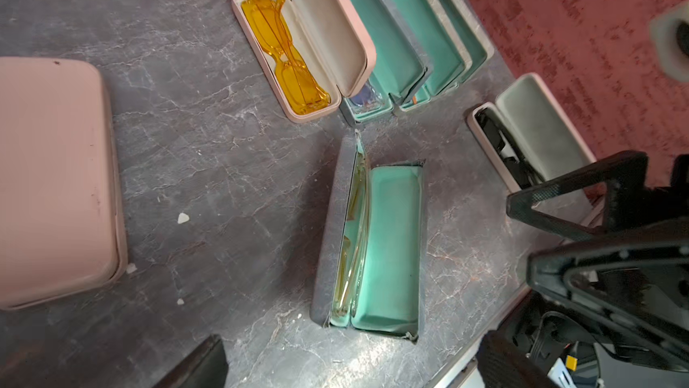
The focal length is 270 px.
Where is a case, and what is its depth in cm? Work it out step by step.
Position in the image: (330, 37)
Endpoints: (258, 59), (353, 8)
Span in pixels = sqrt((353 - 258)**2 + (59 - 8)**2) = 108 px
Physical span ~ 11.5 cm
Distance = focal length * physical span / span in pixels = 270 * 11.5 / 108 = 28.8 cm
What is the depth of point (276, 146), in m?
0.292
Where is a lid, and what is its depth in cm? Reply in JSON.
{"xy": [403, 65], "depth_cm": 32.8}
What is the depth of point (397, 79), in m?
0.346
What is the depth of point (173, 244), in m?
0.227
